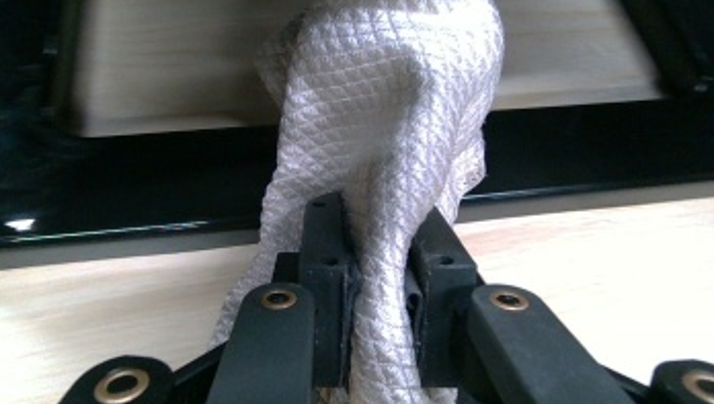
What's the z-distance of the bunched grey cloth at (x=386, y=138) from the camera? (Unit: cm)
Approximately 8.7 cm.

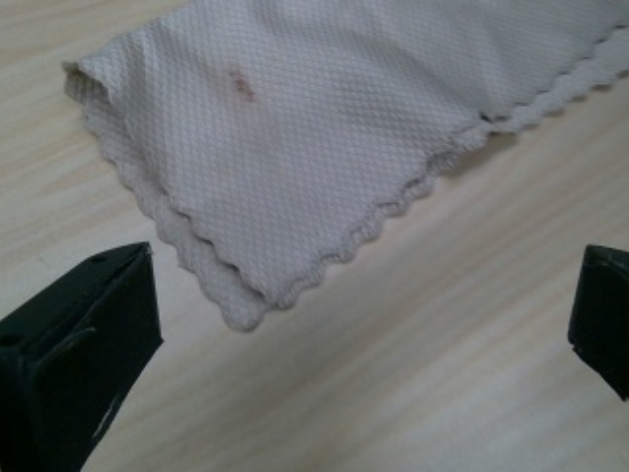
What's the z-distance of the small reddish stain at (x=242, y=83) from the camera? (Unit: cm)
Approximately 17.8 cm.

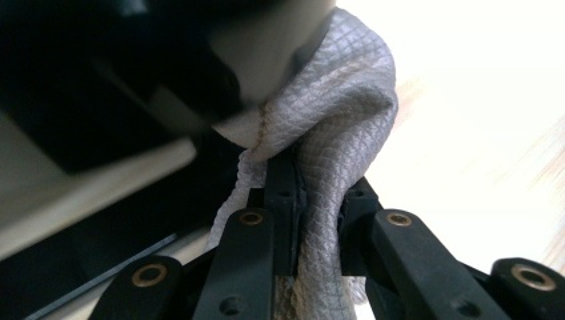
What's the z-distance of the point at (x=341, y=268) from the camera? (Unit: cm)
Approximately 8.2 cm.

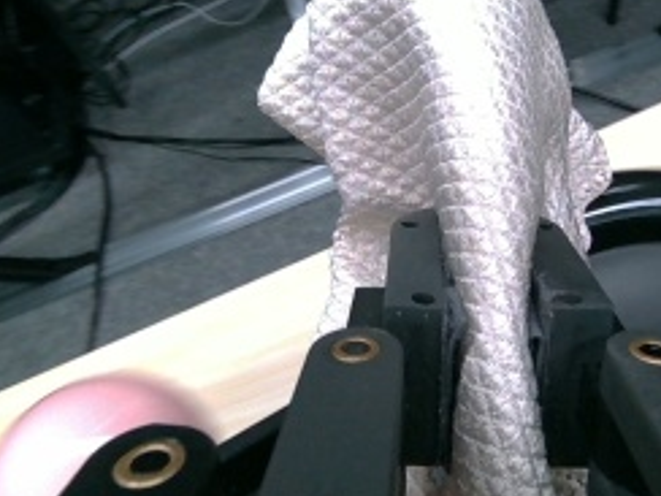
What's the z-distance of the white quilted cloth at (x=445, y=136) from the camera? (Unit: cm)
Approximately 9.1 cm.

